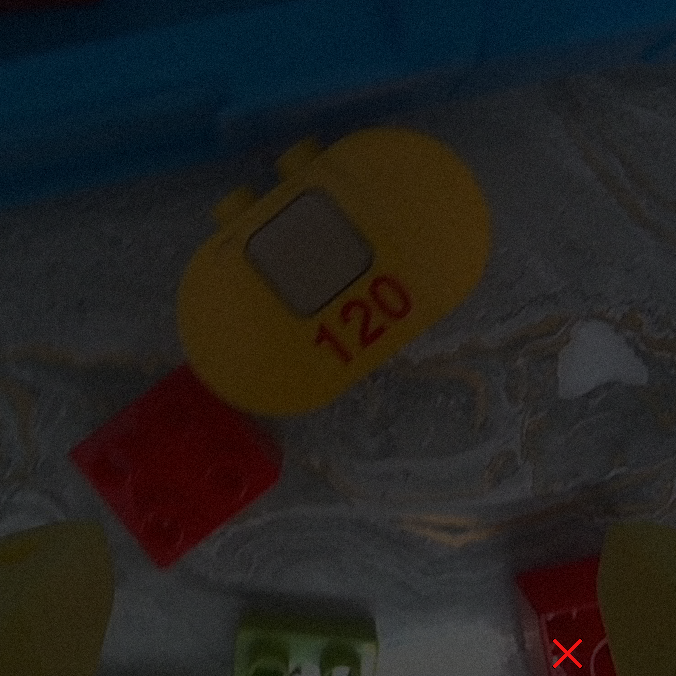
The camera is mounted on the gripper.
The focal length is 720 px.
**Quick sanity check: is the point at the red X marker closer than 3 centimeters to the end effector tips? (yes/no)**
no

